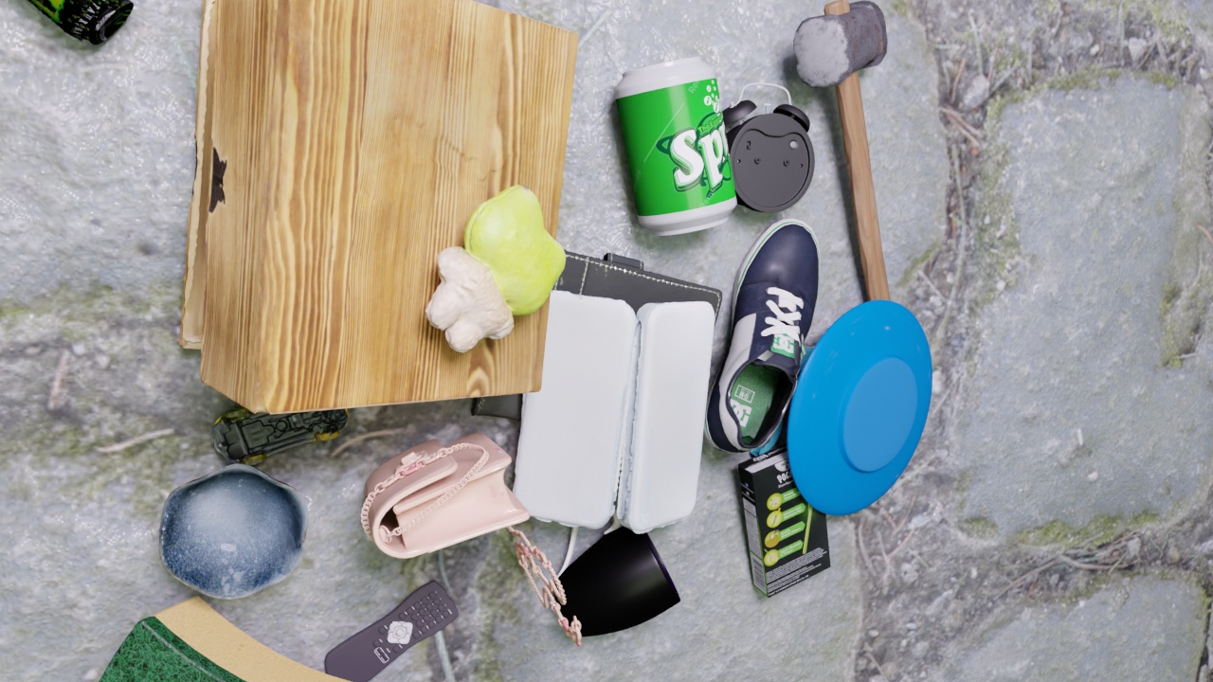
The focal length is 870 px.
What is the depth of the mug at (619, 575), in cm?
81.1
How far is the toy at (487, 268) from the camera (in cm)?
58.9
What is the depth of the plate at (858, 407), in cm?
87.1
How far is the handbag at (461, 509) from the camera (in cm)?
69.3
